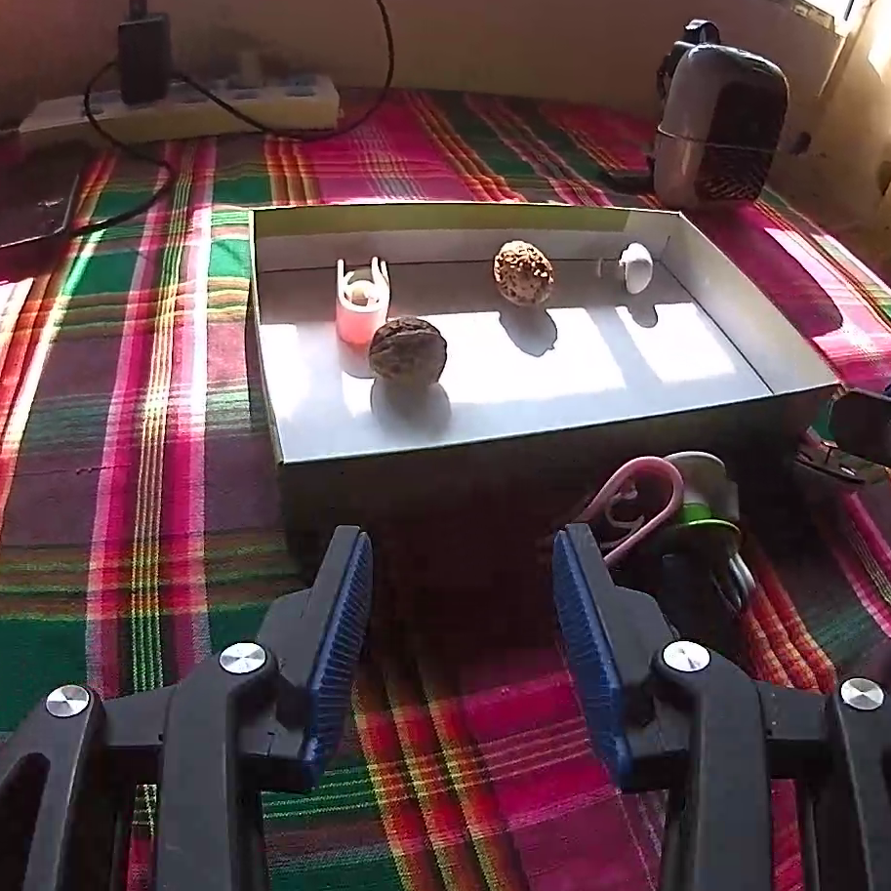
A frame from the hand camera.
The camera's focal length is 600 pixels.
Moving at the same steady speed straight from the camera, which could the gripper reach first, the power strip at (300,100) or the dark walnut at (408,350)?
a. the dark walnut
b. the power strip
Answer:
a
Where, right or left, would the power strip at (300,100) be in a left-right mirrored copy of the picture?
a. right
b. left
Answer:
a
After mirroring the image top-to-bottom, which would appear higher, the pink-white clip at (364,289) or the power strip at (300,100)?
a. the pink-white clip
b. the power strip
Answer:
a
Suppose a sound pulse were emitted from the camera. Which would it hit later, the power strip at (300,100) or the pink-white clip at (364,289)?
a. the power strip
b. the pink-white clip
Answer:
a
